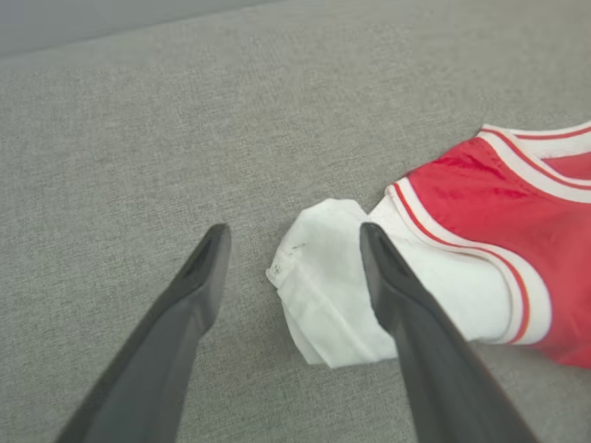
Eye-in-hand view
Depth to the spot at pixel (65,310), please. 16.7cm
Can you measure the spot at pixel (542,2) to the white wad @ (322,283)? 33.6cm
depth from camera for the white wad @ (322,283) 15.6cm
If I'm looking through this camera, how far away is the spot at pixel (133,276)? 17.5cm
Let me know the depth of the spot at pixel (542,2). 28.7cm
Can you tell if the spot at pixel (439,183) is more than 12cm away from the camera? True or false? true
